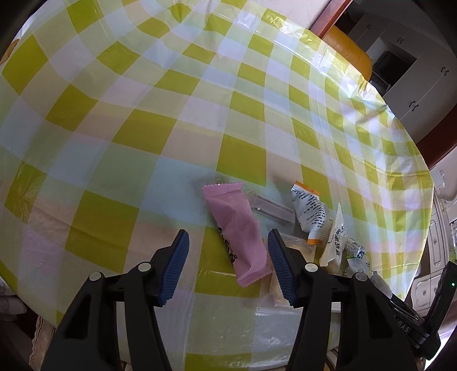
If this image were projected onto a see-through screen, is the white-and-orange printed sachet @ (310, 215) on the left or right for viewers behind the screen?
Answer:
Left
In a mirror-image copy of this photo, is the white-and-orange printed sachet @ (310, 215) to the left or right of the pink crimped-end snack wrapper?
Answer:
Left
